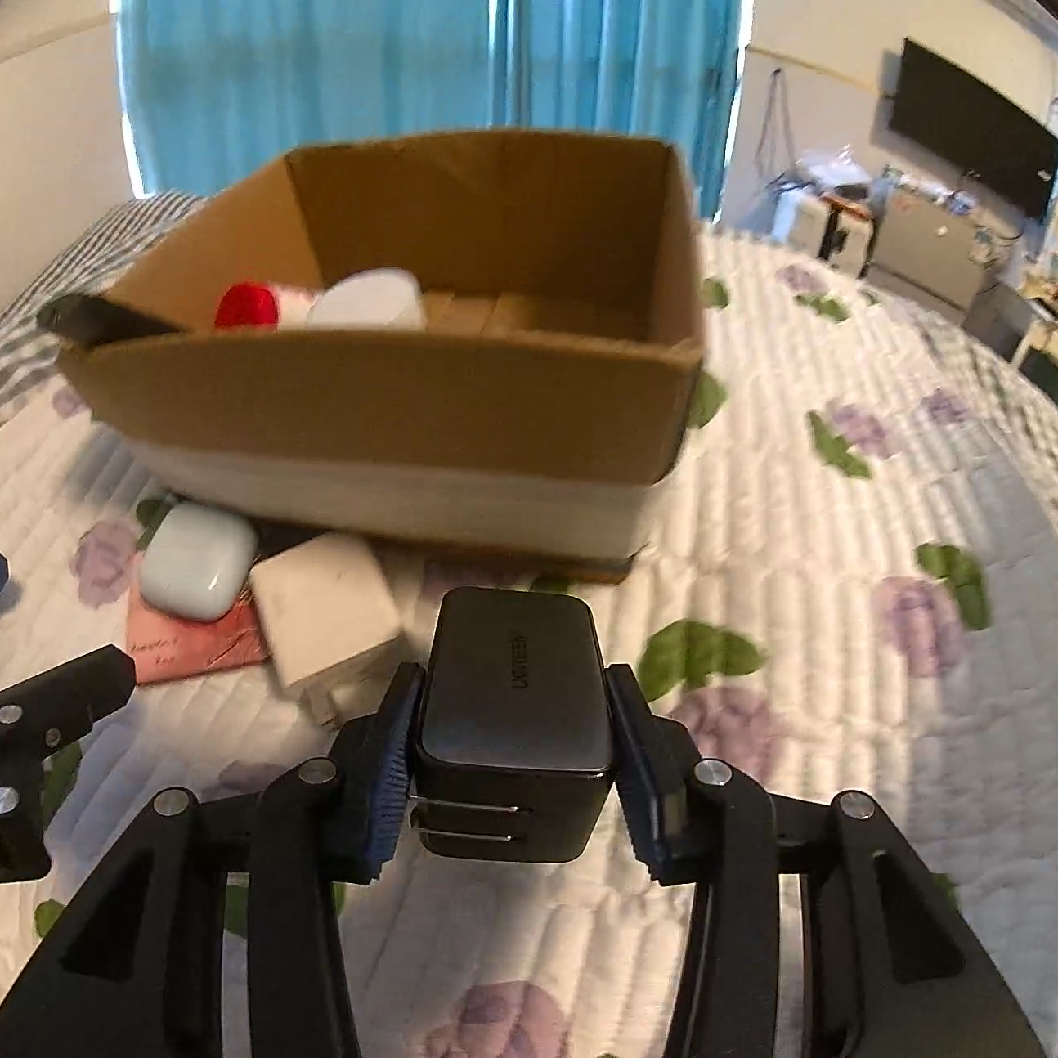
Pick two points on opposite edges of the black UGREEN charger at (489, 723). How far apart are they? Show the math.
Physical span ≈ 3.7 cm
Opposite edges: (418, 719), (611, 731)
Span in the image = sqrt((611 - 418)^2 + (731 - 719)^2) = 193 px
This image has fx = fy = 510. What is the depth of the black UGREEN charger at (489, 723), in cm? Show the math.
Distance = focal length * physical span / span in the image = 510 * 3.7 / 193 = 9.8 cm
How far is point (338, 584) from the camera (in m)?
0.168
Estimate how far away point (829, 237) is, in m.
1.060
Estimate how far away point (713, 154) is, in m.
1.358
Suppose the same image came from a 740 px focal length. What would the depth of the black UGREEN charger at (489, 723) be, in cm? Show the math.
Distance = focal length * physical span / span in the image = 740 * 3.7 / 193 = 14.2 cm
